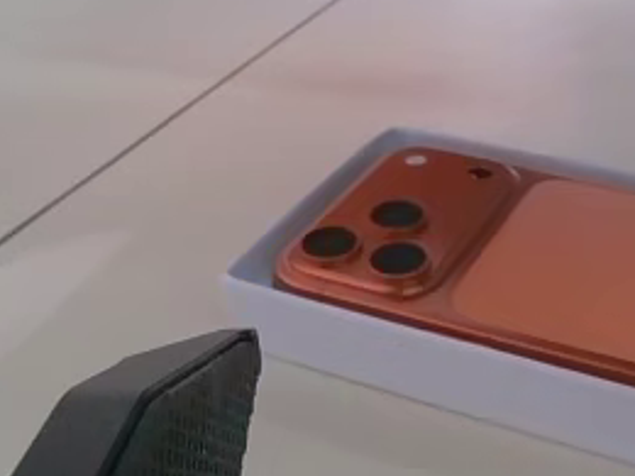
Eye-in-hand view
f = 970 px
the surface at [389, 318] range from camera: 226 mm
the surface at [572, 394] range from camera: 201 mm
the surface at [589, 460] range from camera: 204 mm
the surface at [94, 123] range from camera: 372 mm
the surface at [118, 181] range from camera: 332 mm
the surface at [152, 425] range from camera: 77 mm
